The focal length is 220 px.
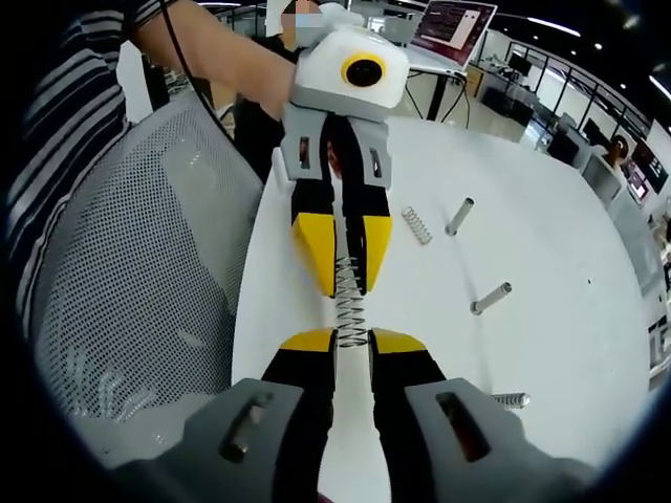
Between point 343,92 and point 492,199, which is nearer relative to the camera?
point 343,92

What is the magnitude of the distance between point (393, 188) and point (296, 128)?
0.213 metres

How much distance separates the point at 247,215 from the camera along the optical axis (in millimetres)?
269

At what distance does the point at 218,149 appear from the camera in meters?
0.223

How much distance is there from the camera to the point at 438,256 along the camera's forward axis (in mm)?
248

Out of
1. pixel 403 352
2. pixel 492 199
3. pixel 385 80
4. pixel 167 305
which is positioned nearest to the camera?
pixel 403 352

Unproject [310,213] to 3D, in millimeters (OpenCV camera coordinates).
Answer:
(-19, -16, 125)

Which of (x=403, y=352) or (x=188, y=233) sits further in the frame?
(x=188, y=233)

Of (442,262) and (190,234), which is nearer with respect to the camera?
(190,234)

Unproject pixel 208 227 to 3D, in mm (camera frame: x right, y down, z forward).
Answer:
(-142, -14, 202)

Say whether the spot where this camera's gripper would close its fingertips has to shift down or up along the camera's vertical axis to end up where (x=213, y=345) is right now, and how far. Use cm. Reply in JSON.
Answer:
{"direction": "down", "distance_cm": 4.1}

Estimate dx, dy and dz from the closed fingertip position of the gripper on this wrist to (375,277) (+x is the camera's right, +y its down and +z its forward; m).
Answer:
(0.014, -0.041, 0.002)

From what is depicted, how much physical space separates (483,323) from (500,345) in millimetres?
35

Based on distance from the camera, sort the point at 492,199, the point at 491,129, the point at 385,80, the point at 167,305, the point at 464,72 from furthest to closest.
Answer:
the point at 491,129 > the point at 464,72 > the point at 492,199 > the point at 167,305 > the point at 385,80

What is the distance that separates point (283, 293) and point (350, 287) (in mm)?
105

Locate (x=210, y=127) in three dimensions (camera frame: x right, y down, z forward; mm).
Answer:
(-161, -137, 206)

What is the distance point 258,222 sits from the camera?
0.857ft

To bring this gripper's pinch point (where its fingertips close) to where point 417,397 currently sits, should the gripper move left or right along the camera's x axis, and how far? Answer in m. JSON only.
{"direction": "right", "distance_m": 0.018}

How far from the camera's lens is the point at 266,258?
9.12 inches

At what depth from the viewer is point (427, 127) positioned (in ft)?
1.604

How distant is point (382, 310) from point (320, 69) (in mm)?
205

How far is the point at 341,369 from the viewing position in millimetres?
168

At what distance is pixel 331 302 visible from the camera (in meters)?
0.206

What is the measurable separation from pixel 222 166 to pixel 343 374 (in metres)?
0.259

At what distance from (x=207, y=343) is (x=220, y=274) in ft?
0.246

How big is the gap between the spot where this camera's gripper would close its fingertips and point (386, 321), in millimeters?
82

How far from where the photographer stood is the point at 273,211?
0.274m
